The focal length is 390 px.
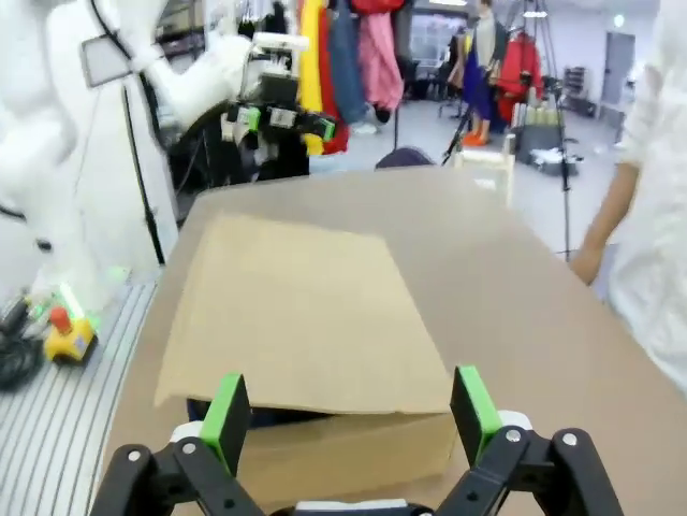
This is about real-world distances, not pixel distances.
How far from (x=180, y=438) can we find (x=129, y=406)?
317 millimetres

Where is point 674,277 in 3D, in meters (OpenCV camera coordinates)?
(0.372, 0.013, 0.325)

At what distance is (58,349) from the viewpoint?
1.760 ft

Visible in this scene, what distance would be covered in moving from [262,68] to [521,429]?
1.848 feet

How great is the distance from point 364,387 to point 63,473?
0.479 metres

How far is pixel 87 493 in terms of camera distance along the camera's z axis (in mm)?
365

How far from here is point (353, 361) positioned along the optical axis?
0.271 m

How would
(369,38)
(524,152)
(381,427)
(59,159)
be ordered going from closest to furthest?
1. (381,427)
2. (59,159)
3. (369,38)
4. (524,152)

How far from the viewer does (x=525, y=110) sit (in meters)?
3.133

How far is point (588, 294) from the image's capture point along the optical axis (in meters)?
0.447

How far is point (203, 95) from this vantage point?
53.8cm

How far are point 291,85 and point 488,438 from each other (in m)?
0.520

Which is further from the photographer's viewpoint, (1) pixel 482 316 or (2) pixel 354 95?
(2) pixel 354 95

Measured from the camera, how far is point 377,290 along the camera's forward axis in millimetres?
352

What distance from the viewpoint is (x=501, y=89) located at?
3290mm

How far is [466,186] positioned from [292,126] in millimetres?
415

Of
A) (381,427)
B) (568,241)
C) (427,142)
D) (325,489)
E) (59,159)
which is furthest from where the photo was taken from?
(427,142)

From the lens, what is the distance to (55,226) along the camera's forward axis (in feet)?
1.851

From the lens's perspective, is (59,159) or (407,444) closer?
(407,444)

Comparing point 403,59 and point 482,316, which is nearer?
point 482,316

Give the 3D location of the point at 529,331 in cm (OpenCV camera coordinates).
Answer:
(21.0, 7.4, 40.5)

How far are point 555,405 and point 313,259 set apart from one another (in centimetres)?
27.9

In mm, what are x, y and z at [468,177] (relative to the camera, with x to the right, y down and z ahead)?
(270, -194, 809)
